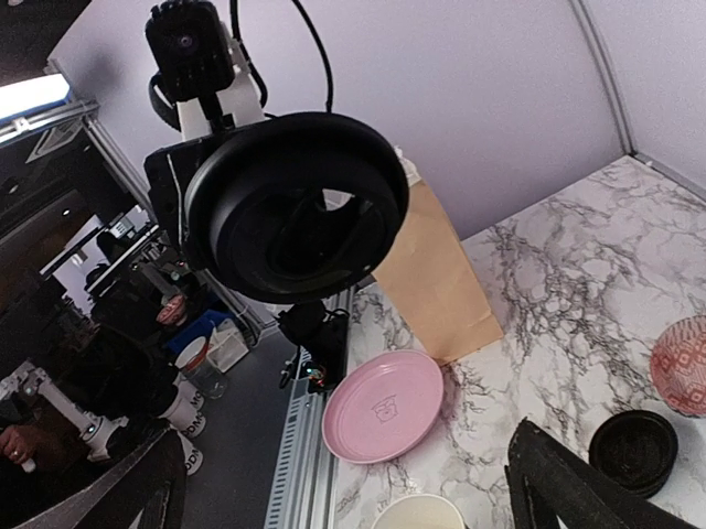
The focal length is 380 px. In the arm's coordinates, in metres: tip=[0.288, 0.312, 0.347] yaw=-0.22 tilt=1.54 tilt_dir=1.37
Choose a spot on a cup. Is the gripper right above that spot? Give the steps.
Cup: pixel (420, 511)
Where the gripper would land: below the picture
Offset right in the picture ≈ -0.065 m
Offset up in the picture ≈ 0.086 m
Picture right, in the arm's axes = (cos(yaw), sin(yaw)) = (cos(-0.22), sin(-0.22)) = (0.976, -0.218)
Picture up, in the arm's axes = (-sin(yaw), cos(yaw)) = (0.218, 0.976)
Move = offset right × picture right + offset up × picture up = -0.065 × (0.976, -0.218) + 0.086 × (0.218, 0.976) = (-0.045, 0.098) m
New position = tip + move = (0.288, 0.312) + (-0.045, 0.098) = (0.243, 0.410) m
Distance to move = √((-0.045)² + 0.098²) = 0.108 m
Lined up (within 0.02 m)? 0.108 ≥ 0.02, so no
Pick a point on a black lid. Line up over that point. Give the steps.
Black lid: pixel (633, 449)
Where the gripper would land: below the picture
Offset right in the picture ≈ 0.138 m
Offset up in the picture ≈ 0.086 m
Picture right, in the arm's axes = (cos(yaw), sin(yaw)) = (cos(-0.22), sin(-0.22)) = (0.976, -0.218)
Picture up, in the arm's axes = (-sin(yaw), cos(yaw)) = (0.218, 0.976)
Move = offset right × picture right + offset up × picture up = 0.138 × (0.976, -0.218) + 0.086 × (0.218, 0.976) = (0.153, 0.054) m
New position = tip + move = (0.288, 0.312) + (0.153, 0.054) = (0.441, 0.366) m
Distance to move = √(0.153² + 0.054²) = 0.162 m
Lined up to begin with (within 0.02 m)? 0.162 ≥ 0.02, so no
